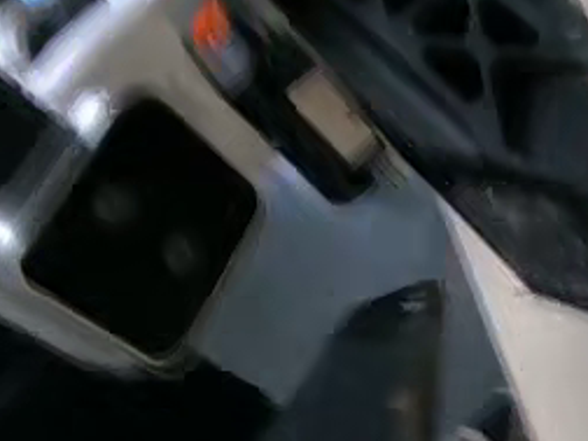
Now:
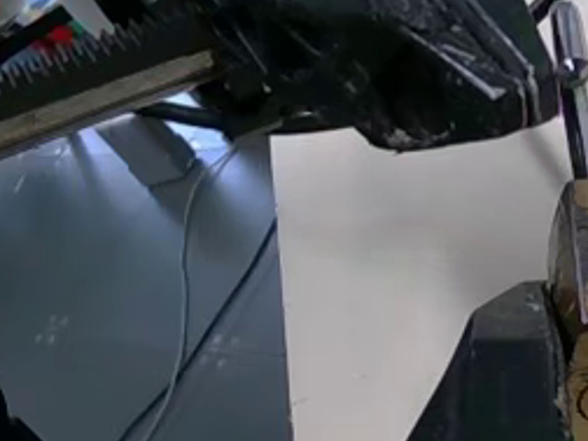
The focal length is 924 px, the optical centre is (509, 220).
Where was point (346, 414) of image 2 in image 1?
[546, 333]
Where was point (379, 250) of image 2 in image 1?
hidden
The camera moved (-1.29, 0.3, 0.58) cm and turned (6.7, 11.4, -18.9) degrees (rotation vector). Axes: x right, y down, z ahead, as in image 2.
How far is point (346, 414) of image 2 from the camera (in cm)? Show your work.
Same point in image 1: (546, 333)
Lens distortion: small
With the camera's turn undone = (546, 333) rotated by (-6.7, -11.4, 18.9) degrees = (304, 421)
Disparity in x = 304 - 346 = -42 px
Pixels from centre = 304 - 509 = -205 px
Depth = (focal length · move right - pixels from centre · move ahead) / disparity = (924 · (-1.29) - (-205) · 0.58) / (-42) = (-1191.96 - (-118.9)) / (-42) = -1073.06 / (-42) = 25.5 cm
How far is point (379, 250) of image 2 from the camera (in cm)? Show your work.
Same point in image 1: hidden, so can't triangulate
Depth ≈ 29.6 cm
